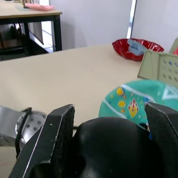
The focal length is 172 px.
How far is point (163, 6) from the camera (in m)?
0.808
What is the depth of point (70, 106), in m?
0.093
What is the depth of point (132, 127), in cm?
8.6
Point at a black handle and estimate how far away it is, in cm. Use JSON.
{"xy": [112, 163], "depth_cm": 6.9}
